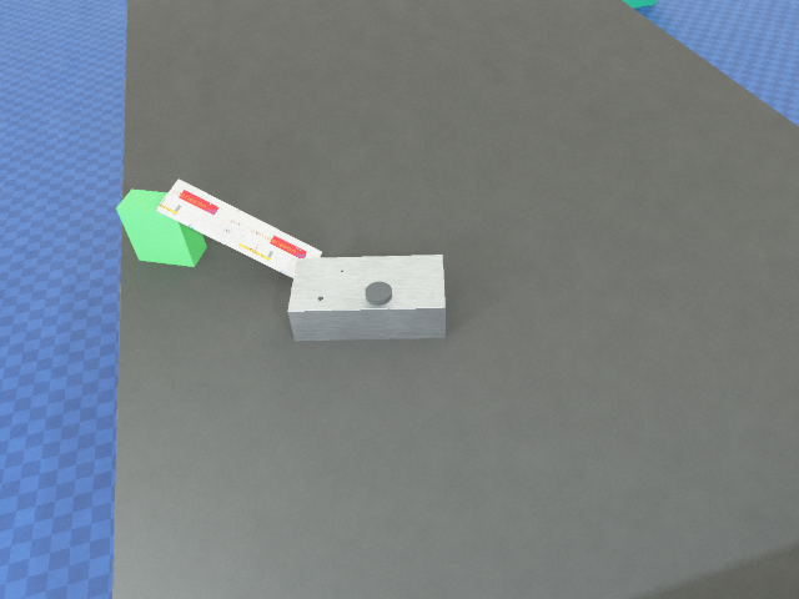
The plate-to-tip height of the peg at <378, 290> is 9 mm.
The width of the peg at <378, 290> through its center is 34 mm.
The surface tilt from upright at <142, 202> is 90°.
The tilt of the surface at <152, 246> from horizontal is 90°.
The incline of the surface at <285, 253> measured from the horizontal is 29°.
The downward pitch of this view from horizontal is 46°.
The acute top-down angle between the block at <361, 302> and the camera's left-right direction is 0°.
